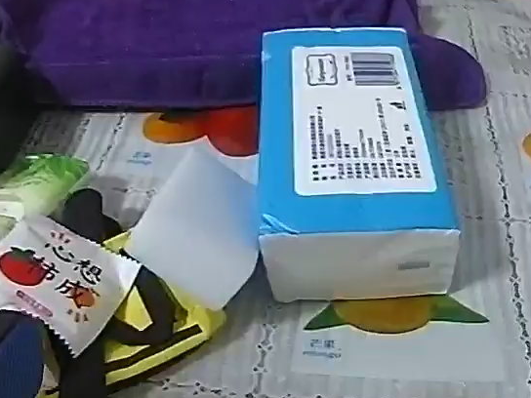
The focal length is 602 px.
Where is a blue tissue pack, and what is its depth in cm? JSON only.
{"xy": [352, 146], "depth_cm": 28.4}
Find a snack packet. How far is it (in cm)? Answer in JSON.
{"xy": [49, 277], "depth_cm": 24.6}
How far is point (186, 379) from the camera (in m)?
0.25
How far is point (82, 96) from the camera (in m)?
0.38
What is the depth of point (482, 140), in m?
0.37
